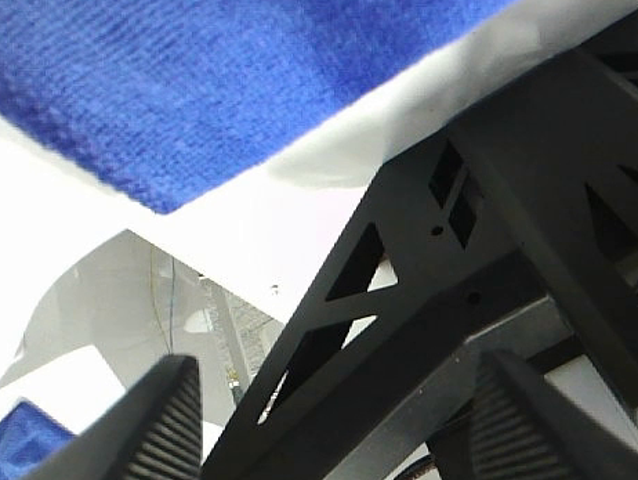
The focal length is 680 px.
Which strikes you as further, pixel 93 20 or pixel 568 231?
pixel 568 231

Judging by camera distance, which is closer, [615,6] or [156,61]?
[156,61]

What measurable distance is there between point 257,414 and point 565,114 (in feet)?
0.704

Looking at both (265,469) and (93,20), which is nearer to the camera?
(93,20)

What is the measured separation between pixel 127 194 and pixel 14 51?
0.034 meters

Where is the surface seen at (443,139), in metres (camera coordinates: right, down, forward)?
(0.074, -0.060, 0.399)

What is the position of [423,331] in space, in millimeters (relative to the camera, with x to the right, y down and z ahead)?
(48, 42, 315)

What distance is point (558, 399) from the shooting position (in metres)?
0.098

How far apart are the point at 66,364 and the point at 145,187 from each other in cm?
67.3

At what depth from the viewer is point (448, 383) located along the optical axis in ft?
1.060

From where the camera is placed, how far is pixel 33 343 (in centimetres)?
75.1

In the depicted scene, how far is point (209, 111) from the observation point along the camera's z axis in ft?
0.363

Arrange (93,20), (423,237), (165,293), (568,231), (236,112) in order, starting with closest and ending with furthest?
(93,20)
(236,112)
(568,231)
(423,237)
(165,293)

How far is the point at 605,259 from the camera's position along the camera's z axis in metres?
0.275

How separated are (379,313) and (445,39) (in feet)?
0.763

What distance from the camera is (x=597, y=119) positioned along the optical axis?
1.087 ft

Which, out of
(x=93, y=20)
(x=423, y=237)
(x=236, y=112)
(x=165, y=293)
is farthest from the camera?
(x=165, y=293)

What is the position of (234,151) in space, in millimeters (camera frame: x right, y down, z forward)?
(-15, -15, 118)

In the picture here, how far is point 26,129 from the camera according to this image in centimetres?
10.0

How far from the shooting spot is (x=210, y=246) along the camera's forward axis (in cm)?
46.0

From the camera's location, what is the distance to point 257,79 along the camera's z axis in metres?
0.107

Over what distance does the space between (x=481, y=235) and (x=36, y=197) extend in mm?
253
